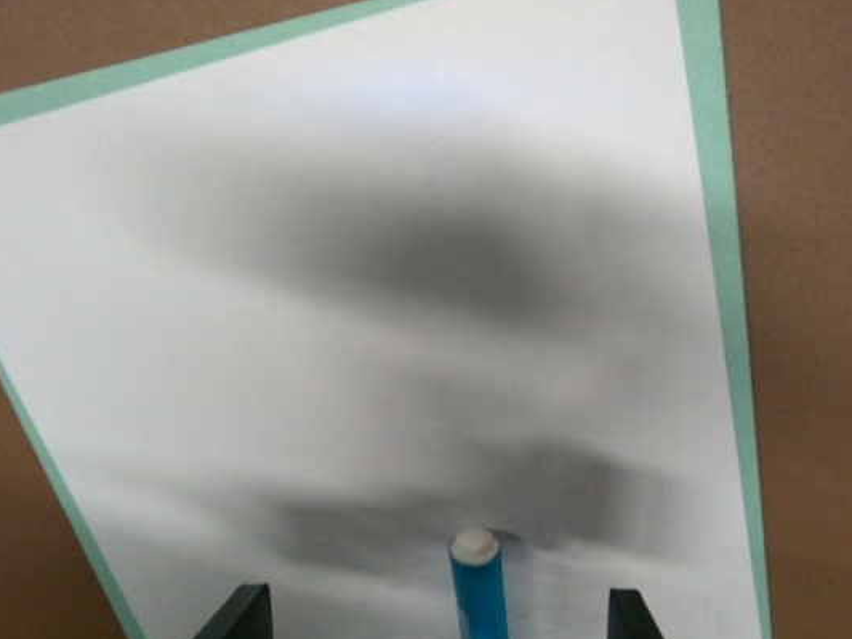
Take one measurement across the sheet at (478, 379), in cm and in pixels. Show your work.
Physical size ≈ 22.5 cm
Opposite edges: (20, 418), (747, 357)
Apparent size = √((747 − 20)² + (418 − 357)²) = 730 px
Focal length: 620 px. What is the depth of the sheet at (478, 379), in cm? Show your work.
Distance = focal length × physical size / apparent size = 620 × 22.5 / 730 = 19.1 cm
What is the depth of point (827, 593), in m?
0.210
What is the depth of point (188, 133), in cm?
16.6
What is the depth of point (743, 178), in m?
0.168
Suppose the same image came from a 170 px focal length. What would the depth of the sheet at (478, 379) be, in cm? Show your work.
Distance = focal length × physical size / apparent size = 170 × 22.5 / 730 = 5.2 cm
